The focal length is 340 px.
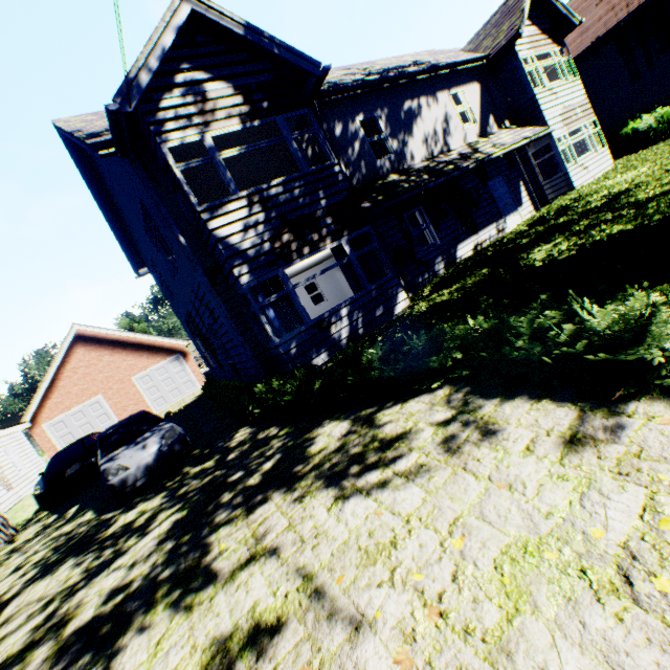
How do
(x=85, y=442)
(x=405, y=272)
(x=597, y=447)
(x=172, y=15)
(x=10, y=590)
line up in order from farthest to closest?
(x=85, y=442)
(x=405, y=272)
(x=172, y=15)
(x=10, y=590)
(x=597, y=447)

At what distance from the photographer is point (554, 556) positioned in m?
2.23

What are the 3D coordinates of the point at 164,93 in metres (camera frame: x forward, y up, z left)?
(7.52, 5.42, 3.82)

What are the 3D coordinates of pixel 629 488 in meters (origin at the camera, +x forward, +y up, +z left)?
(2.41, -1.10, -2.12)

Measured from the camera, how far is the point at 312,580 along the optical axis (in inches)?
115

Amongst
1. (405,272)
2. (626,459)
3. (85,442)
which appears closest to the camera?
(626,459)

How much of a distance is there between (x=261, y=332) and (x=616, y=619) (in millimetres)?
8169

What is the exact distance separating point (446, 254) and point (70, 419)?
81.0 ft

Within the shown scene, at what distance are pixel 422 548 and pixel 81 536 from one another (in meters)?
8.03

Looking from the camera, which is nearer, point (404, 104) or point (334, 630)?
point (334, 630)

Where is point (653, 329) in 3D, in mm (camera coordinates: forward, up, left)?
(3057, 53, -2909)

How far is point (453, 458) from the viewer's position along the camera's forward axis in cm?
349

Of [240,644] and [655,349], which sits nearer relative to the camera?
[240,644]

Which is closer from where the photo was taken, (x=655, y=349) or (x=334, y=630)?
(x=334, y=630)

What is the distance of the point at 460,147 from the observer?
13172 millimetres

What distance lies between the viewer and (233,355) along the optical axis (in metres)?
10.1

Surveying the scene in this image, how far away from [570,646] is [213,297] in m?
8.47

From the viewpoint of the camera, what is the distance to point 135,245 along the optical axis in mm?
16062

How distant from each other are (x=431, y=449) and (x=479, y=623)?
5.80ft

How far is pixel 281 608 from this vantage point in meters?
2.80

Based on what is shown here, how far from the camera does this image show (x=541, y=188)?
608 inches

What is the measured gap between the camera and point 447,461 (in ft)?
11.5

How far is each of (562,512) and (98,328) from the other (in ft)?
87.1
